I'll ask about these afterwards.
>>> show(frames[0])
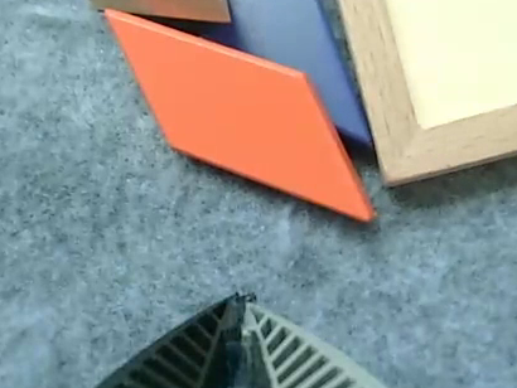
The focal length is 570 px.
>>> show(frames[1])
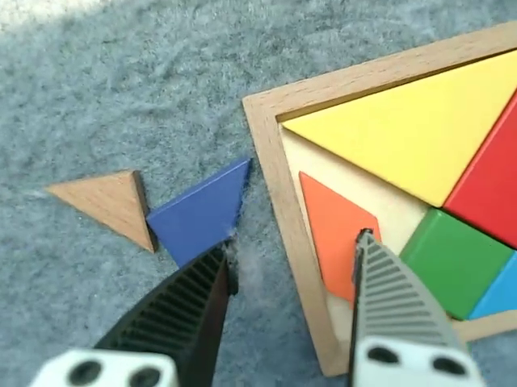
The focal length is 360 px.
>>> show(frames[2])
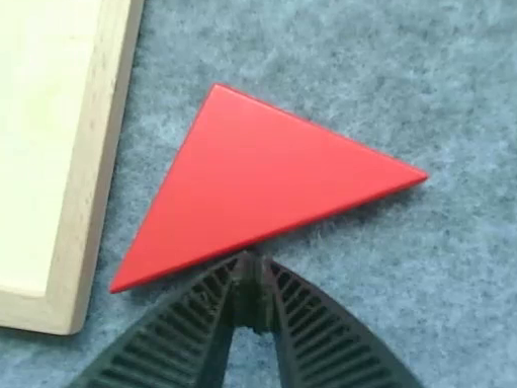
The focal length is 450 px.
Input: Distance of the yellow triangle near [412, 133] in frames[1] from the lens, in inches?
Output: Around 5.2in.
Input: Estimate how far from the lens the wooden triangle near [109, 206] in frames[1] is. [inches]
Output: Around 5.4in.
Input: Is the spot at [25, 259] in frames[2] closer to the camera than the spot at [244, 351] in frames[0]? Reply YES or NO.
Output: NO.
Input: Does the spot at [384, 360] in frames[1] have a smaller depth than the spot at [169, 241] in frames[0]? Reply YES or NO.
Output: YES.
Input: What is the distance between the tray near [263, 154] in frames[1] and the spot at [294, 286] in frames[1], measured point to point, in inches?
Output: Around 2.3in.
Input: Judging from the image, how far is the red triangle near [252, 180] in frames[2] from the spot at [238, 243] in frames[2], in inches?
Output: Around 0.7in.
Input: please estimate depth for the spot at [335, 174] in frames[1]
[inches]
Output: Around 5.6in.
